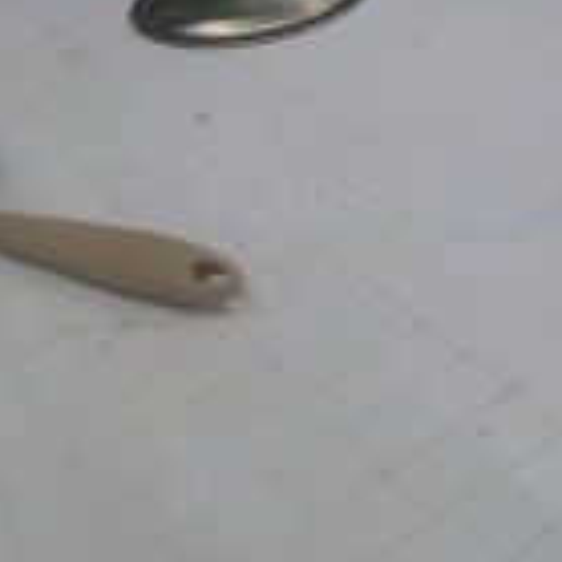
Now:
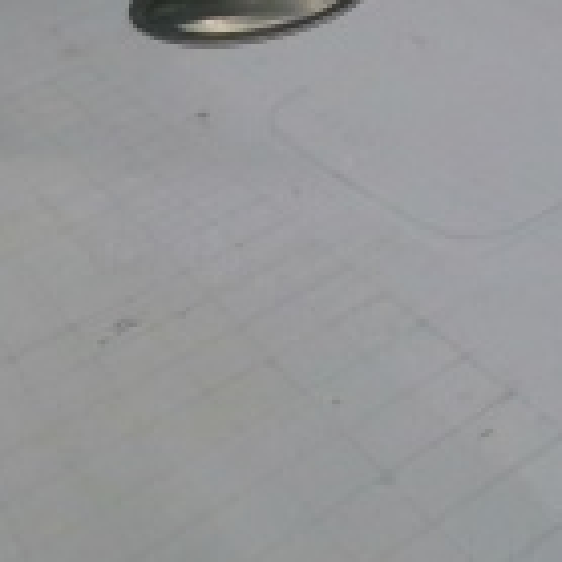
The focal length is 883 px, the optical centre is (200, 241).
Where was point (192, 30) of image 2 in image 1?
[192, 33]
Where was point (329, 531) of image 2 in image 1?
[330, 529]
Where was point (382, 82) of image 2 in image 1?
[381, 84]
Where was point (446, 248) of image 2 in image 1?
[446, 248]
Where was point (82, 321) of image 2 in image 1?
[84, 322]
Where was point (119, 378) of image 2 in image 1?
[121, 378]
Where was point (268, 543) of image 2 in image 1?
[270, 542]
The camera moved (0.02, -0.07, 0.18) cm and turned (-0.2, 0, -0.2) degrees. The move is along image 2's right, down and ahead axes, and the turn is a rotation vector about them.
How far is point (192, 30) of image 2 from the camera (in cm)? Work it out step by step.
Match in image 1: (192, 33)
Lens distortion: small
Corrected for the turn = (192, 33) rotated by (0.2, 0, 0.2) degrees = (193, 30)
Disparity in x = 193 - 192 = 1 px, too small to triangulate
Depth by eye ≈ 49.3 cm
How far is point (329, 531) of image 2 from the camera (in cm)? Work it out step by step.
Match in image 1: (330, 529)
Lens distortion: small
Corrected for the turn = (330, 529) rotated by (0.2, 0, 0.2) degrees = (329, 526)
Disparity in y = 526 - 531 = -5 px, too small to triangulate
Depth by eye ≈ 23.1 cm
